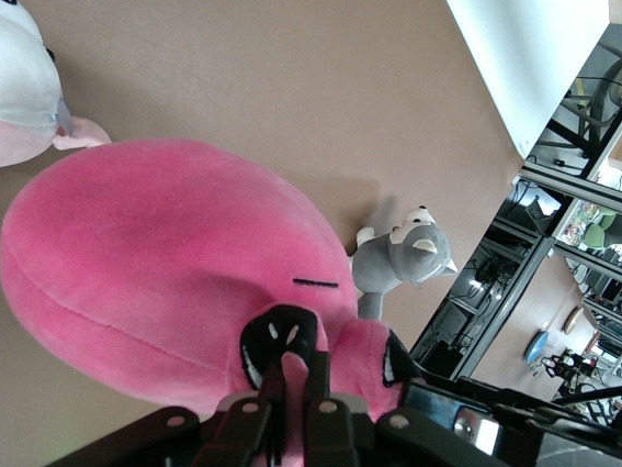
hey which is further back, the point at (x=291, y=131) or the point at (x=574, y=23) the point at (x=574, y=23)
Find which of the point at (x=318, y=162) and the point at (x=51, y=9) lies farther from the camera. the point at (x=318, y=162)
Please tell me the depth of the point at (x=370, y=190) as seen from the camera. 76.5 cm
